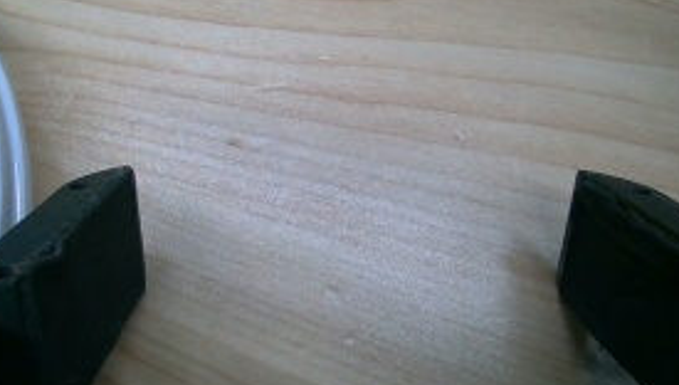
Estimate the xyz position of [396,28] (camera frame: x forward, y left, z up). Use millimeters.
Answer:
(130, -14, 40)

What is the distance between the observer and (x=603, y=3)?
137mm

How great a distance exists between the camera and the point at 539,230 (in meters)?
0.108

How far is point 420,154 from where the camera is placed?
0.115 m

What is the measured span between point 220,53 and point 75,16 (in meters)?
0.038

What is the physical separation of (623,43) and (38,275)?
0.437 ft

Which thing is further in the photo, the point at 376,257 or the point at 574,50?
the point at 574,50

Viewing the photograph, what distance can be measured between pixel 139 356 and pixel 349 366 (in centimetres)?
3.7

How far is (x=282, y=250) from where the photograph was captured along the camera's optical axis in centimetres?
10.3

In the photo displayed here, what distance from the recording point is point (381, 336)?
0.318 ft

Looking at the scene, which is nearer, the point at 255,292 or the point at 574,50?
the point at 255,292

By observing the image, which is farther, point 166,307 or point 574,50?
point 574,50

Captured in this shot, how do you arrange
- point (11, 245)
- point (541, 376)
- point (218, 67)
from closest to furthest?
point (11, 245) < point (541, 376) < point (218, 67)

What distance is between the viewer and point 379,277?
0.102 meters

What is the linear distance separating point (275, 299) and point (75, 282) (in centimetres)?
4.0

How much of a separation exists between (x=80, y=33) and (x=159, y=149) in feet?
0.130

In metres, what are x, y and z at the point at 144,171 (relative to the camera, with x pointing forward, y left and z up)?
(0.109, 0.040, 0.004)

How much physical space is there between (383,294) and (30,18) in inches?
4.20

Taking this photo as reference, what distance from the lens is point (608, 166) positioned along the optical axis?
116 mm

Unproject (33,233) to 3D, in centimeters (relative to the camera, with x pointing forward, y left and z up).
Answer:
(6.4, 3.8, -0.5)

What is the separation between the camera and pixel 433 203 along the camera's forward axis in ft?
0.359

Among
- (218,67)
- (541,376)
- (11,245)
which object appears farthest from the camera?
(218,67)

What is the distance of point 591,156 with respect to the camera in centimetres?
11.7
